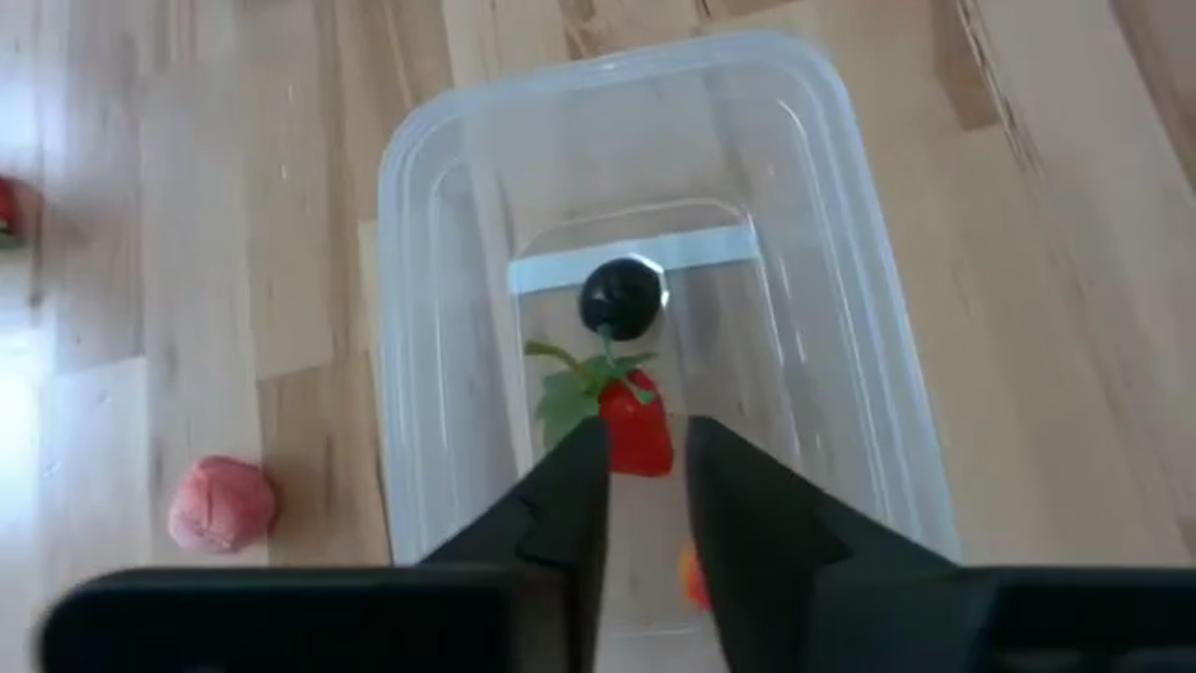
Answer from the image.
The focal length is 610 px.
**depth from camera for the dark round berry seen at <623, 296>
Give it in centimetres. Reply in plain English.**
In camera coordinates, the dark round berry seen at <623, 296> has a depth of 18.1 centimetres.

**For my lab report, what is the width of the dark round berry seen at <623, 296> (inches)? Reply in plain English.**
Edge to edge, the dark round berry seen at <623, 296> spans 1.0 inches.

